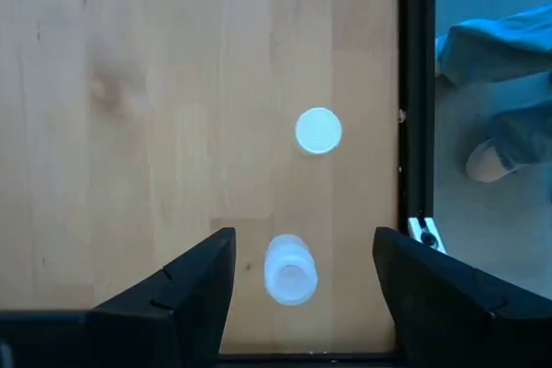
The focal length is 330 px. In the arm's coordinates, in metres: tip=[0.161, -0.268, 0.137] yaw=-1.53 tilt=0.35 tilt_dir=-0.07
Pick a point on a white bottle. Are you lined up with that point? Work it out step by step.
White bottle: at (291, 274)
Where the gripper would land: (279, 211)
Gap right in the picture ~ 0.005 m
Gap up in the picture ~ -0.033 m
Picture right, in the arm's axes = (cos(yaw), sin(yaw)) = (cos(-1.53), sin(-1.53)) = (0.041, -0.999)
Picture up, in the arm's axes = (-sin(yaw), cos(yaw)) = (0.999, 0.041)
Move = gap right * picture right + gap up * picture up = 0.005 * (0.041, -0.999) + (-0.033) * (0.999, 0.041) = (-0.033, -0.006) m
Goal = tip + move = (0.161, -0.268) + (-0.033, -0.006) = (0.128, -0.274) m
Distance to move = sqrt((-0.033)**2 + (-0.006)**2) = 0.034 m
Lined up (within 0.02 m)? 0.034 >= 0.02, so no
